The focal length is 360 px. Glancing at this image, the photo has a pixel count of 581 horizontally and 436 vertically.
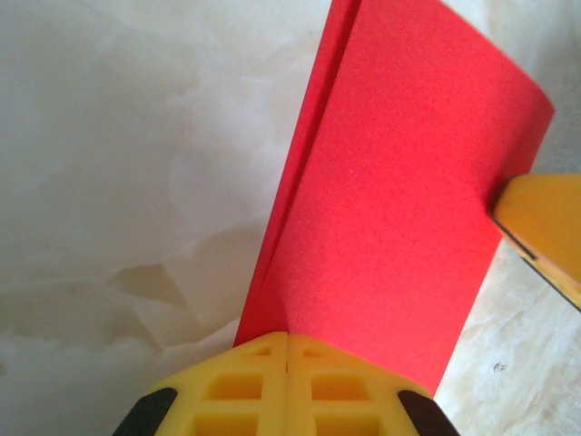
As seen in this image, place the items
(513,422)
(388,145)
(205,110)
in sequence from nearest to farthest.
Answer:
(205,110) → (388,145) → (513,422)

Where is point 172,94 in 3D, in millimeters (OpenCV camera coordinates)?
(-20, -22, 62)

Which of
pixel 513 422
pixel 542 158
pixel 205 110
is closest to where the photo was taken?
pixel 205 110

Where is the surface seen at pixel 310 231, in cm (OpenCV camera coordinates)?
(0.6, 0.2, 8.7)

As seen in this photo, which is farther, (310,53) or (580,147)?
(580,147)

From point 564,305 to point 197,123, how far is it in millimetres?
222

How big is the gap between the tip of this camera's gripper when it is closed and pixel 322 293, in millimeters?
18

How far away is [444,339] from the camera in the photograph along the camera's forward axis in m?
0.136

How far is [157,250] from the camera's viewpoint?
0.069 metres

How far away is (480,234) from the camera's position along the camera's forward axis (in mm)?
126

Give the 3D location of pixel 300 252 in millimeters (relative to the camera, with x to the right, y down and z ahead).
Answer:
(4, 8, 87)

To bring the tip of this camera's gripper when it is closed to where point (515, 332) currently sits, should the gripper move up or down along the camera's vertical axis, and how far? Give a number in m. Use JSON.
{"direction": "down", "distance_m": 0.020}

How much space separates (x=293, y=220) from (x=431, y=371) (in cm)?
9.8

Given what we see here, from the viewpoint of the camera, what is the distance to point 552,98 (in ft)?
0.410

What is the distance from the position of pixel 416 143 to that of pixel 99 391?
0.312 ft

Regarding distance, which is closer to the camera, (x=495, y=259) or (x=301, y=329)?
(x=301, y=329)

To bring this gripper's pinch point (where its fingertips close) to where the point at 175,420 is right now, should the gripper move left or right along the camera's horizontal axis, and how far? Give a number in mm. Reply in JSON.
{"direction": "left", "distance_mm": 18}

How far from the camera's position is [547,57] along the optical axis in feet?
0.380

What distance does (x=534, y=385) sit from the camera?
0.209 metres

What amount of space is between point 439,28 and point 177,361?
102mm

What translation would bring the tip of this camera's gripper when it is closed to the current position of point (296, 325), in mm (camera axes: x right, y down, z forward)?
(2, -7, 0)

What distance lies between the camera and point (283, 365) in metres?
0.073

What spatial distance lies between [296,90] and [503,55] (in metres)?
0.072

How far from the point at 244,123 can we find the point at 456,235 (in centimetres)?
8.4

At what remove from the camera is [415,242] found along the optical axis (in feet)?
0.357

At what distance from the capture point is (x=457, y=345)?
0.145m

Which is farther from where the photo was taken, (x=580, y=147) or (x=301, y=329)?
(x=580, y=147)
